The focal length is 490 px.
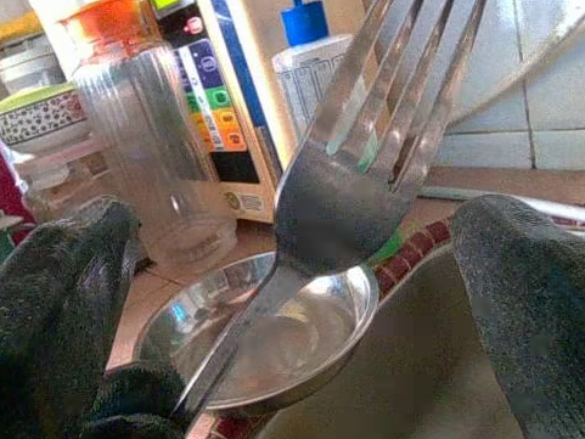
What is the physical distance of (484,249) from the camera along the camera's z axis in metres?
0.090

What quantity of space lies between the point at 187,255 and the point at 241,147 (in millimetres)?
114

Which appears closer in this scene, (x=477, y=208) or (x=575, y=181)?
(x=477, y=208)

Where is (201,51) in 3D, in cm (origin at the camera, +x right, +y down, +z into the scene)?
(-7.6, -13.9, 39.3)

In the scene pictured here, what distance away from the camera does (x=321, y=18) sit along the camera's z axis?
326 millimetres

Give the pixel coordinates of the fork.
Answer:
(355, 151)

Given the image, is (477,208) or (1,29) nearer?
(477,208)

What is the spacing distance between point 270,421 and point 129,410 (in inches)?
8.06

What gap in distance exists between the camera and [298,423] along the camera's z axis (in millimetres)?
303

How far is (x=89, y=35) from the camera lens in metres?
0.380

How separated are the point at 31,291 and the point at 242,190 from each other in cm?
38.7

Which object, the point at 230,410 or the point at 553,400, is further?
the point at 230,410

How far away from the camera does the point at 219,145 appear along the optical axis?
0.439 metres

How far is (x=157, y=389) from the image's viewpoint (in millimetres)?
105

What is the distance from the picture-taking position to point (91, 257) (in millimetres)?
74

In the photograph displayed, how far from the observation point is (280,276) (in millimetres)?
132

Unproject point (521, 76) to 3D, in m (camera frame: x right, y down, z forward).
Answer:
(0.185, -0.117, 0.402)

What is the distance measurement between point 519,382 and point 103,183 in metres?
0.425
